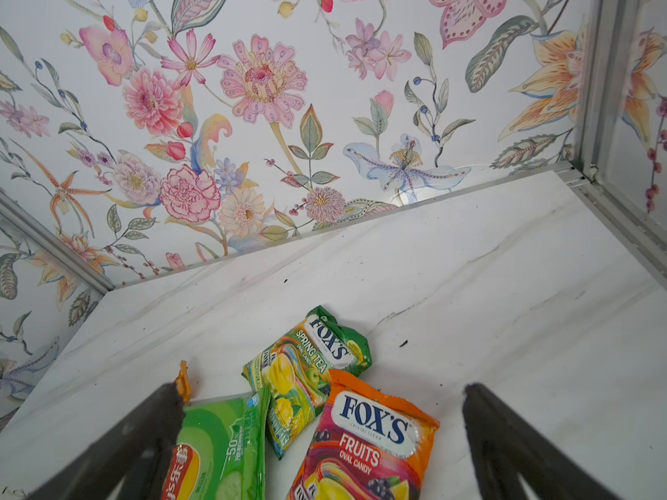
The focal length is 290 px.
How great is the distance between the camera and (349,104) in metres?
0.498

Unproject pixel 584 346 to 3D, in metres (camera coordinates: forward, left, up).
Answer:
(0.316, -0.258, -0.092)

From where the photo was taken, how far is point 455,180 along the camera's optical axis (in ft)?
1.883

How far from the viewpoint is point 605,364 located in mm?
300

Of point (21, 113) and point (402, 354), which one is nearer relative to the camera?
point (402, 354)

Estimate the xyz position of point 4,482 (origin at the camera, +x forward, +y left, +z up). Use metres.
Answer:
(0.489, 0.565, -0.372)

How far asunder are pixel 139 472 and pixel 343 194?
0.560 metres

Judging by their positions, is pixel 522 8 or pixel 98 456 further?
pixel 522 8

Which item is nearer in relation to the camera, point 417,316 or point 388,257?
point 417,316

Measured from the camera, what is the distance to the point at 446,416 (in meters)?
0.318

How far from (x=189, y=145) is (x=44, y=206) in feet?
1.466

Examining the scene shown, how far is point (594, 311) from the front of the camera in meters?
0.335

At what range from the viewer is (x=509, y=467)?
8.3 cm

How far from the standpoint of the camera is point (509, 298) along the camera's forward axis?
1.239 ft

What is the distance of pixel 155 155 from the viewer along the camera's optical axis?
57.1cm

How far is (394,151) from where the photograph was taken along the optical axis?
0.548 m

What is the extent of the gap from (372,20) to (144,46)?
1.215 ft

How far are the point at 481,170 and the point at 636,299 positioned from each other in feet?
0.994

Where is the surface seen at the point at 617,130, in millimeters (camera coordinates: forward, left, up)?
(449, -426, 168)

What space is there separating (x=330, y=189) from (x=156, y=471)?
0.552 meters

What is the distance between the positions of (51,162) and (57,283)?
32.6cm

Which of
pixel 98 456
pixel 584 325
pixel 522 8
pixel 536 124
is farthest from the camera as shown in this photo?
pixel 536 124

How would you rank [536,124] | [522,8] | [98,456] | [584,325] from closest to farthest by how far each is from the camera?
[98,456]
[584,325]
[522,8]
[536,124]
